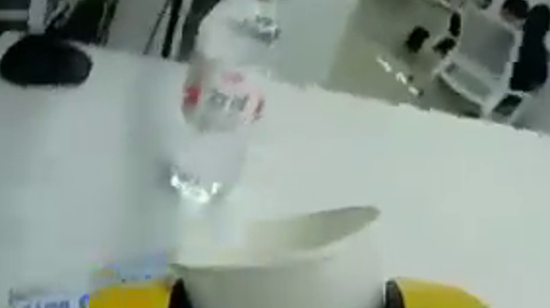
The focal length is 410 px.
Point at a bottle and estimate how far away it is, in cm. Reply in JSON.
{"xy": [225, 88], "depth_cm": 25.9}
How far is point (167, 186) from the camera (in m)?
0.308
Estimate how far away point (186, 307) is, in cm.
10.0
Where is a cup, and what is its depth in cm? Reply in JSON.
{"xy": [285, 295], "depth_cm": 8.4}
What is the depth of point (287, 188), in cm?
35.9
